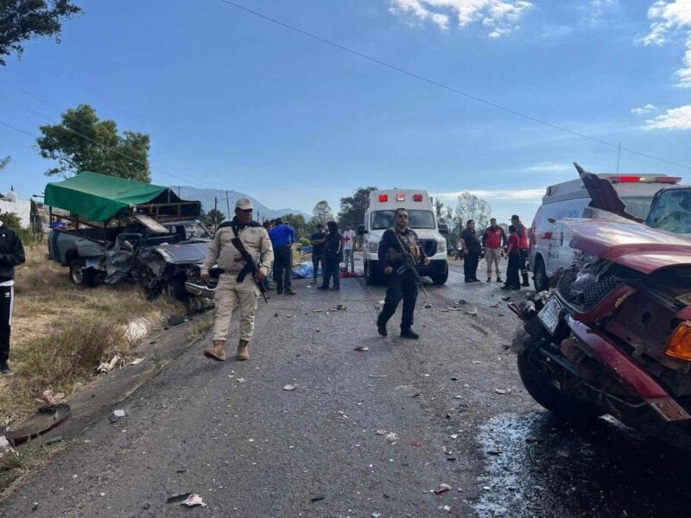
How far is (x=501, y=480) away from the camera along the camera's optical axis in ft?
10.3

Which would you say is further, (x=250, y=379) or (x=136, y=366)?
(x=136, y=366)

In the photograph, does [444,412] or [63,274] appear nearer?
[444,412]

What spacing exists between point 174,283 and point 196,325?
97.6 inches

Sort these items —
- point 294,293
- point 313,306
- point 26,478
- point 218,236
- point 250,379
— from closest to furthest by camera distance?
point 26,478 < point 250,379 < point 218,236 < point 313,306 < point 294,293

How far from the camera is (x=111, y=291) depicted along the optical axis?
432 inches

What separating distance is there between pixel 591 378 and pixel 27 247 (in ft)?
69.9

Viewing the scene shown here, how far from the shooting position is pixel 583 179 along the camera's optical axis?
180 inches

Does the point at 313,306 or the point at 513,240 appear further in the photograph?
the point at 513,240

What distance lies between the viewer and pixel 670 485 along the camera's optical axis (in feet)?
9.87

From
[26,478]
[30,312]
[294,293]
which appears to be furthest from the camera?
[294,293]

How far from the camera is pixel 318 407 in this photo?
14.7 ft

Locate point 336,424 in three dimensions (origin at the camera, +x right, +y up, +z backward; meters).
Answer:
(-0.07, -1.31, -4.08)

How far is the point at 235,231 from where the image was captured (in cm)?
628

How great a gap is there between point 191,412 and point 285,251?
7.85 meters

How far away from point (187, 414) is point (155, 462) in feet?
2.88

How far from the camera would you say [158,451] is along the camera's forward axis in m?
3.66

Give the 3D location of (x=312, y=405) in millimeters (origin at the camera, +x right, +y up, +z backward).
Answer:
(-291, -1282, -4520)

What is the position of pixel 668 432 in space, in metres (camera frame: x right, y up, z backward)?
(1.56, -0.84, -2.50)

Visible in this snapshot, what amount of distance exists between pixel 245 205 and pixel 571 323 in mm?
4309

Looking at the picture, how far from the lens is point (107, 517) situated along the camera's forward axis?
2828mm

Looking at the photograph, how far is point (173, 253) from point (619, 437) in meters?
8.85

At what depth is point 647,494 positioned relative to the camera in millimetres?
2922
